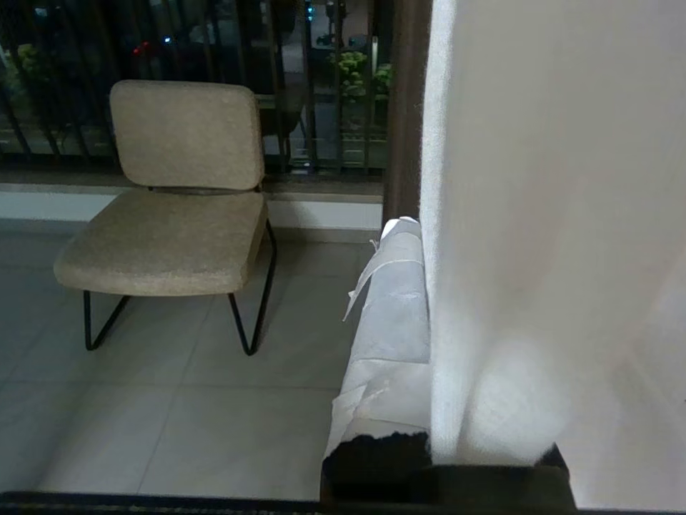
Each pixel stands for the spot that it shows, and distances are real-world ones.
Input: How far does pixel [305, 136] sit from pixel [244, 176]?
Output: 39.3 cm
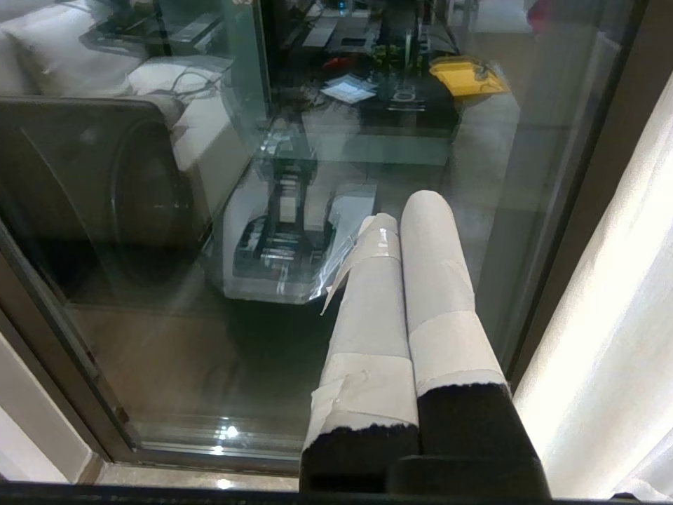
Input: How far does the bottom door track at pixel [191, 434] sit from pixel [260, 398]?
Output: 30.2 cm
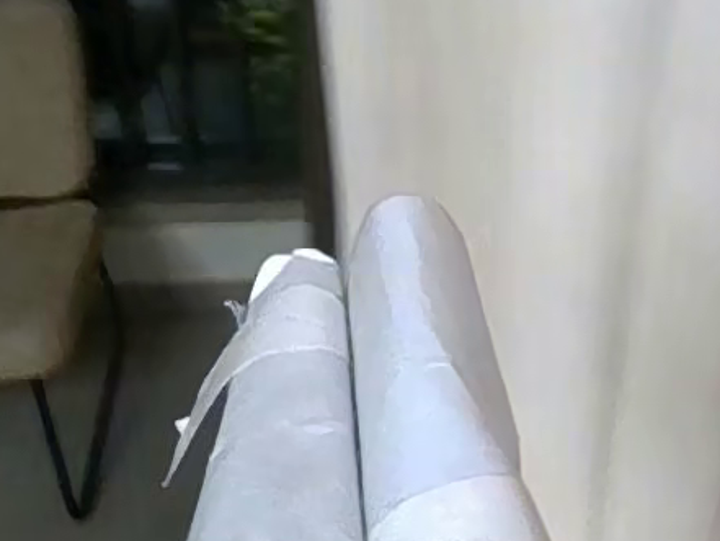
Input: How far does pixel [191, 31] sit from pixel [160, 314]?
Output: 65.7 cm
